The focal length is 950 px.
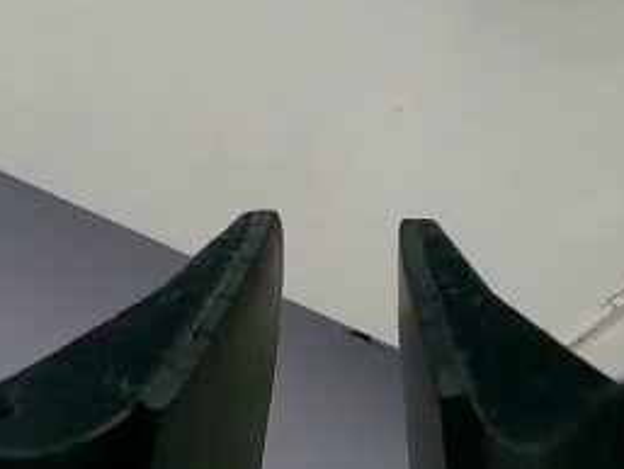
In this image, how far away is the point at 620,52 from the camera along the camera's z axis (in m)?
0.229

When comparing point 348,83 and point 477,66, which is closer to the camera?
point 477,66

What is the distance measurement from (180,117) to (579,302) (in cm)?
14.8

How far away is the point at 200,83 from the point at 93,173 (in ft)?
0.264

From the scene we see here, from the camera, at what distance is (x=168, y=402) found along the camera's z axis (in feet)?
0.261

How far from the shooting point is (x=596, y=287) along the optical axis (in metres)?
0.314

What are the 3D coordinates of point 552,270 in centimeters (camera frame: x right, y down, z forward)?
(8.0, 1.2, 31.4)

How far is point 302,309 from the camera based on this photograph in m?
0.447

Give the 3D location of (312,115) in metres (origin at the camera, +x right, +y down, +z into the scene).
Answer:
(0.000, -0.036, 0.287)

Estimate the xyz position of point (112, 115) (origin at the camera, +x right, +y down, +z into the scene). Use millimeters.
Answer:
(-66, -40, 319)

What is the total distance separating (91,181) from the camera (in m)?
0.357

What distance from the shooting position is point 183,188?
342mm

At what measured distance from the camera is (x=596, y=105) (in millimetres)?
247

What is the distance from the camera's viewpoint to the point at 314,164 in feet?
1.005

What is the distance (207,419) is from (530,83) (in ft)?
0.586

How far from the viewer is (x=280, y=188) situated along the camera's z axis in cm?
32.4

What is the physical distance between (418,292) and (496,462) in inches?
2.31

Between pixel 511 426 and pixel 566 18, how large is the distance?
0.587 ft

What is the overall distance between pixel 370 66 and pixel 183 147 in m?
0.085
